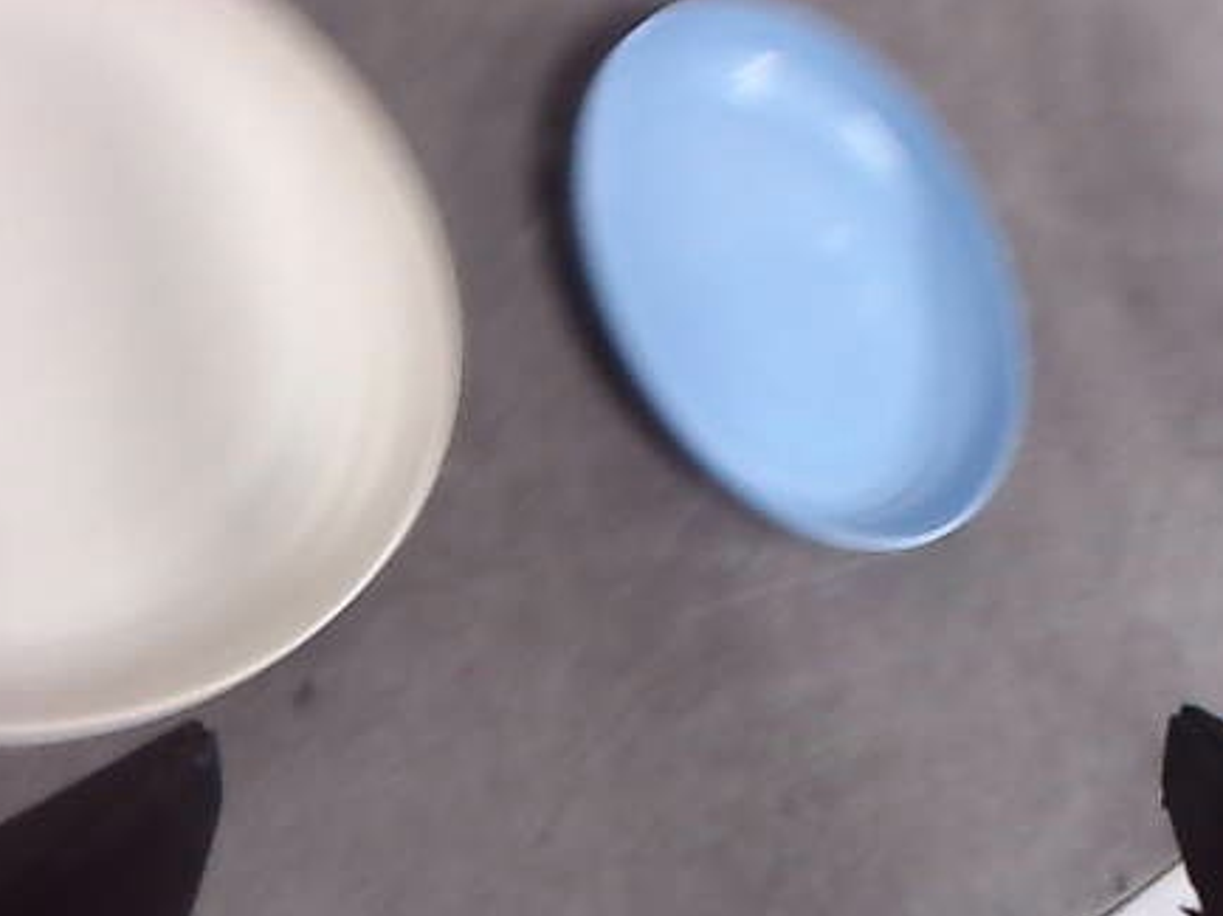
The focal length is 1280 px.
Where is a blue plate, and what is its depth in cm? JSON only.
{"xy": [793, 252], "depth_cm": 45.6}
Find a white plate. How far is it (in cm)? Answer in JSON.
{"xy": [122, 294], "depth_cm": 31.2}
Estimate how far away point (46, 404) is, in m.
0.29
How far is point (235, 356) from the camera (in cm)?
32.5
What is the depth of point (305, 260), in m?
0.34
